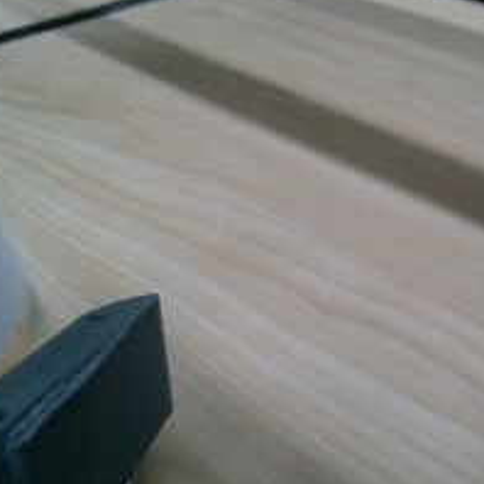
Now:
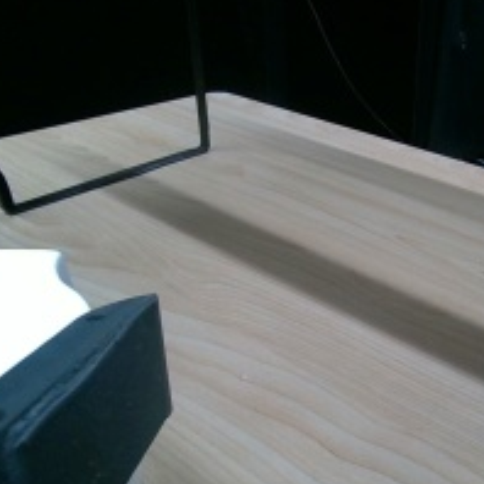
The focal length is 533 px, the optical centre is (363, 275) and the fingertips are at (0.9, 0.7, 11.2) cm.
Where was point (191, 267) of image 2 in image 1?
[160, 112]
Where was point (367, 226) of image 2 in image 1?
[366, 74]
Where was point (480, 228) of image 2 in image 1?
out of view
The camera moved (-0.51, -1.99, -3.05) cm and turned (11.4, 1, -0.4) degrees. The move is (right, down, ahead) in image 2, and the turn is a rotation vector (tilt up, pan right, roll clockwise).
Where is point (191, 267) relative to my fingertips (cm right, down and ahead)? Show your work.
In image 1: (160, 112)
Lens distortion: small
Corrected for the turn = (160, 112) rotated by (-11.4, -1, 0.4) degrees = (158, 221)
Disparity in y = 221 - 267 = -46 px
Pixels from centre = 221 - 275 = -54 px
Depth = (focal length × move down - pixels from centre × move ahead) / disparity = (533 × (-1.99) - (-54) × (-3.05)) / (-46) = (-1060.67 - 164.7) / (-46) = -1225.37 / (-46) = 26.6 cm
Right of the camera = (x - centre x) × depth / focal length = (191 - 363) × 26.6 / 533 = -8.6 cm
Down from the camera = (y - centre y) × depth / focal length = (267 - 275) × 26.6 / 533 = -0.4 cm
From the fingertips = (right, down, depth) - fingertips = (-8.6, -0.4, 26.6) - (0.9, 0.7, 11.2) = (-9.5, -1.1, 15.4) cm
Is that point where the fingertips would close? no
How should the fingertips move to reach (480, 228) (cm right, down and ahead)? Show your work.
In image 1: out of view, so can't triangulate
Depth ≈ 33.6 cm
Right of the camera = (x - centre x) × depth / focal length = (480 - 363) × 33.6 / 533 = 7.4 cm
Down from the camera = (y - centre y) × depth / focal length = (228 - 275) × 33.6 / 533 = -3.0 cm
From the fingertips = (right, down, depth) - fingertips = (7.4, -3.0, 33.6) - (0.9, 0.7, 11.2) = (6.5, -3.7, 22.4) cm
Is that point where the fingertips would close? no
